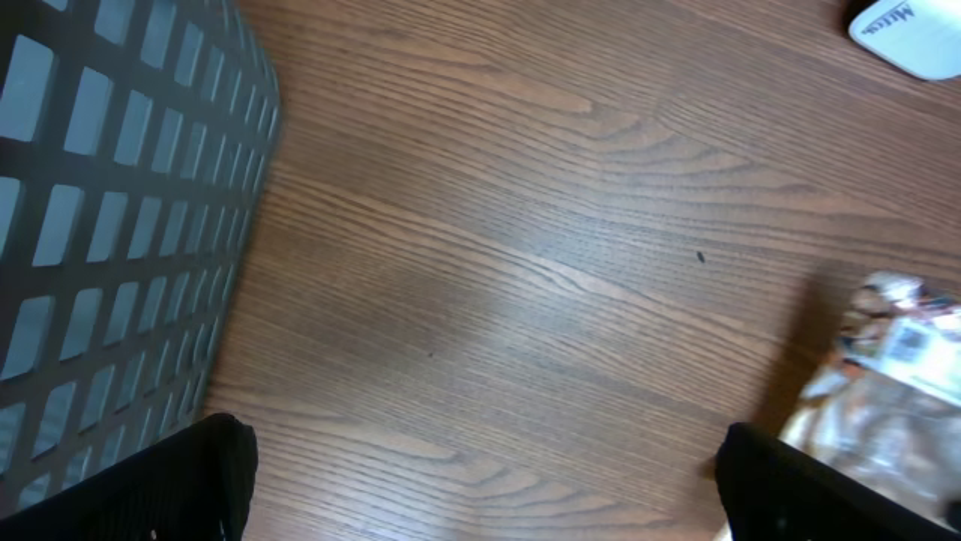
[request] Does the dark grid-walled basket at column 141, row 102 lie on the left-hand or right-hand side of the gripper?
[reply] Measured against the claw, the dark grid-walled basket at column 141, row 102 lies left.
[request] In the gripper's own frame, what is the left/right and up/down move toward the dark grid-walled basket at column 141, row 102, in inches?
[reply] Aligning the claw with the dark grid-walled basket at column 141, row 102 in the gripper frame takes 5.0 inches to the left and 2.0 inches up.
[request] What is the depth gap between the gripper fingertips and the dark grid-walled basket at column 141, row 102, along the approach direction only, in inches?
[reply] The approach depth from the fingertips to the dark grid-walled basket at column 141, row 102 is about 4.6 inches.
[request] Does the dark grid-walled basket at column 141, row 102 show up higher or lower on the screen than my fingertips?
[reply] The dark grid-walled basket at column 141, row 102 is higher in the picture.
